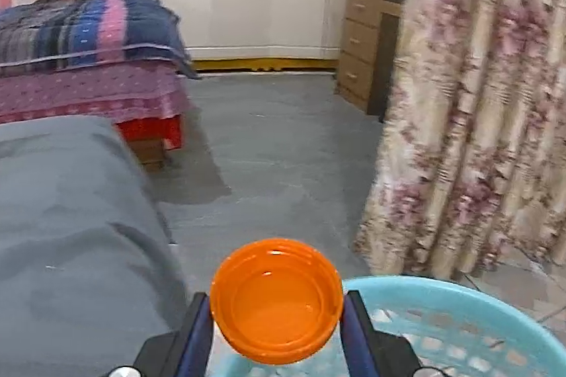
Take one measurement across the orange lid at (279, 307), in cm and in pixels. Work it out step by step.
Physical size ~ 4.0 cm
Opposite edges: (258, 241), (297, 360)
Apparent size = sqrt((297 - 258)**2 + (360 - 241)**2) = 125 px
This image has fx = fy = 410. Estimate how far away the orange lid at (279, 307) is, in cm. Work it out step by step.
Depth = focal length * physical size / apparent size = 410 * 4.0 / 125 = 13.1 cm
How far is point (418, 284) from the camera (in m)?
0.282
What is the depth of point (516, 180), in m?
0.842
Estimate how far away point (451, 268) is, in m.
0.927
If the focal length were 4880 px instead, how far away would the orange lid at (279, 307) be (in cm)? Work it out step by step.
Depth = focal length * physical size / apparent size = 4880 * 4.0 / 125 = 156.2 cm
